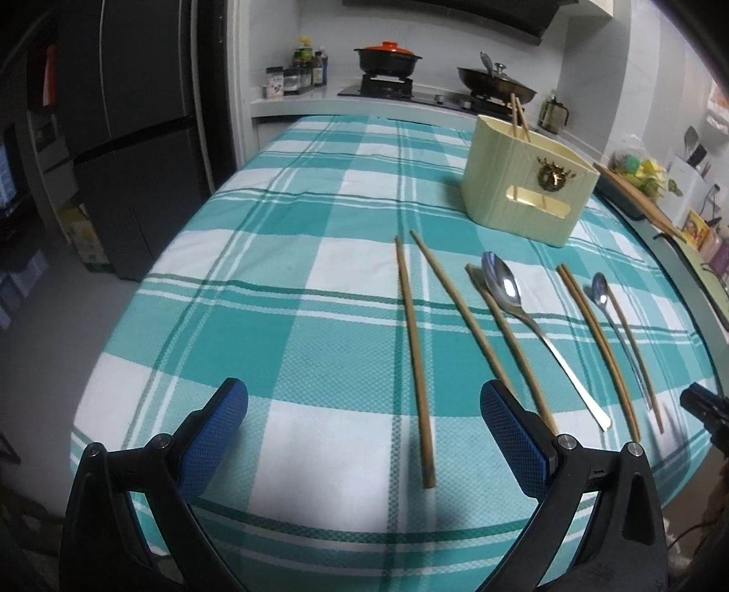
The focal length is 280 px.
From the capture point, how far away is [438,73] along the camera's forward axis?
942 mm

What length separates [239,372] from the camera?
0.17 m

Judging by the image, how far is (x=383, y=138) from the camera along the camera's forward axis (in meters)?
0.54

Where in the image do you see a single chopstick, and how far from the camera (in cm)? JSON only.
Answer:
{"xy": [415, 360], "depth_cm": 19.1}

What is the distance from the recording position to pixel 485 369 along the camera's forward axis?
189 millimetres

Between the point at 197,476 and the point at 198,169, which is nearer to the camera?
the point at 197,476

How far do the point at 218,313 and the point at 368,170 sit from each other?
32.0 cm

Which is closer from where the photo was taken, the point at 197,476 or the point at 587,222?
the point at 197,476

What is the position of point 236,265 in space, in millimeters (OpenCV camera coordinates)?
(-119, -34, 246)

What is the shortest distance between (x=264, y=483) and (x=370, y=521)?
2.44 inches

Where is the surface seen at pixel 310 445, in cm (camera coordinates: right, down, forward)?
(-3.0, 8.4, 14.7)

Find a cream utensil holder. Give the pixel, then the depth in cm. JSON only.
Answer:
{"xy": [524, 191], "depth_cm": 28.0}

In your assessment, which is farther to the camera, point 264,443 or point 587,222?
point 587,222

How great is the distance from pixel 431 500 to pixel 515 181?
319 millimetres

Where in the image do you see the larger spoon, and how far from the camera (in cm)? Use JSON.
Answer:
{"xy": [501, 283], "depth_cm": 22.9}

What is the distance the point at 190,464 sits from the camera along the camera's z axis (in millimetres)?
61

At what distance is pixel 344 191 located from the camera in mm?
351

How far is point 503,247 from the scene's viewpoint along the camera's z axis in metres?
0.30

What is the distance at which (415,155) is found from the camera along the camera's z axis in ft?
1.59

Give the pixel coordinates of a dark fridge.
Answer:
(137,137)

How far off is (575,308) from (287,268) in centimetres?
30.0
